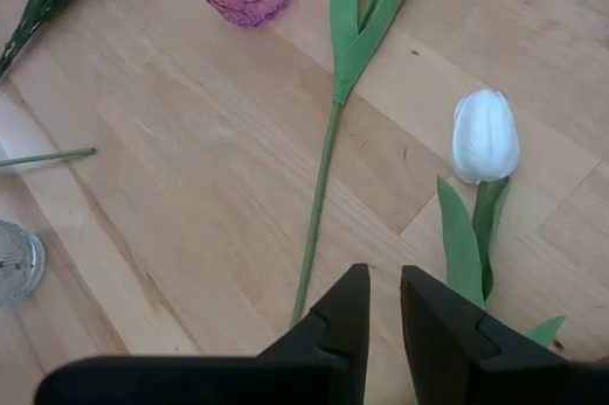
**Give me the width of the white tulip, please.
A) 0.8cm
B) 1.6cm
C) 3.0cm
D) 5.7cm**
C)

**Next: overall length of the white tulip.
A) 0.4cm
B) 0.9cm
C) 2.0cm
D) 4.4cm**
D)

